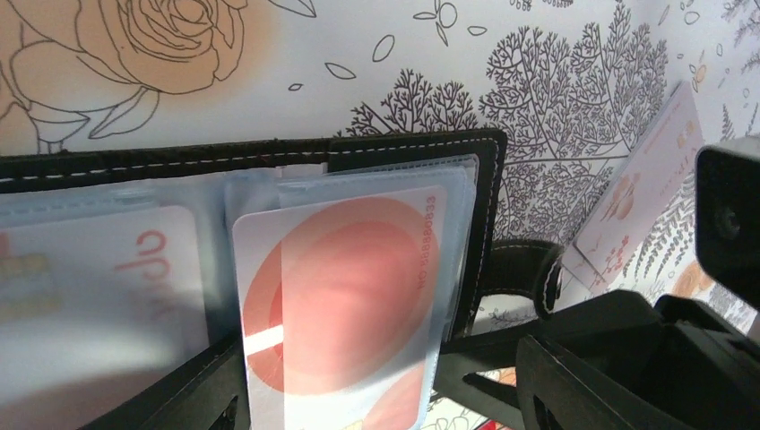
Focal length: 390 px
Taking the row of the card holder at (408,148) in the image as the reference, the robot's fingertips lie below it.
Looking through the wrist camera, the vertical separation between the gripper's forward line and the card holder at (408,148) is 4.5 centimeters up.
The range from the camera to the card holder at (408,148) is 9.9 centimeters.
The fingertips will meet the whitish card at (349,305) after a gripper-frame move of 1.0 centimeters left, 1.2 centimeters up and 0.4 centimeters forward.
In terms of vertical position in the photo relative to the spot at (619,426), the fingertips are further up.
